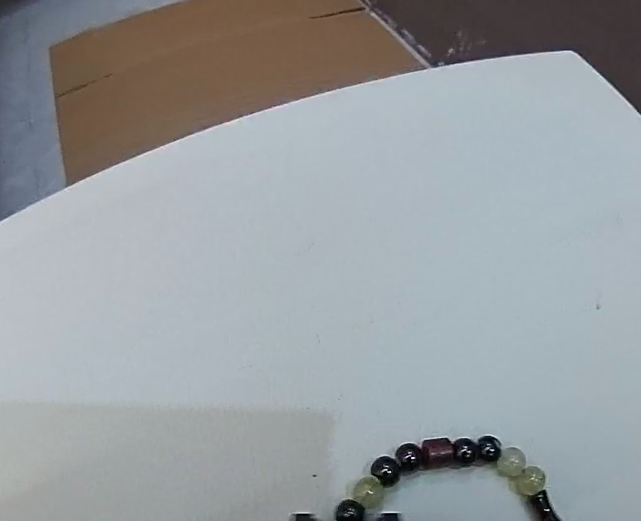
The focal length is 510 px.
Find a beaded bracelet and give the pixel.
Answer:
(534, 484)

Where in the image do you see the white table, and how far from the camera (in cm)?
(171, 333), 14.5 cm

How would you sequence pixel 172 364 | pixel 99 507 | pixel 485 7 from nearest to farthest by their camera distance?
1. pixel 99 507
2. pixel 172 364
3. pixel 485 7

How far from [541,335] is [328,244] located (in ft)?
0.239

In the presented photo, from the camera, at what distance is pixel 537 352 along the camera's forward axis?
0.145m

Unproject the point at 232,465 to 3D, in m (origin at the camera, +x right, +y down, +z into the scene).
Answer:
(-0.024, 0.053, 0.125)

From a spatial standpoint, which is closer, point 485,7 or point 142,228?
point 142,228

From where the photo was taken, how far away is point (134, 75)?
935 mm

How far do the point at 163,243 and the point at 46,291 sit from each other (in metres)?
0.042

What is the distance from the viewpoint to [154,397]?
0.134 m

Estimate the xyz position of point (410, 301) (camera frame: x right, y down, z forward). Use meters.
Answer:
(0.027, 0.012, 0.152)

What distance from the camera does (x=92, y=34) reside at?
1040mm

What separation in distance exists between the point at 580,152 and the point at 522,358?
0.104 m

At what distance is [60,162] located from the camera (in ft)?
2.648

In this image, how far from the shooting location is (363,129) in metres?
0.192

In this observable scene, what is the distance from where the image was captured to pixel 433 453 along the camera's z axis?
0.124m

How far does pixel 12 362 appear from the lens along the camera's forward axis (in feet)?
0.454

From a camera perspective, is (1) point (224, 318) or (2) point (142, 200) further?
(2) point (142, 200)
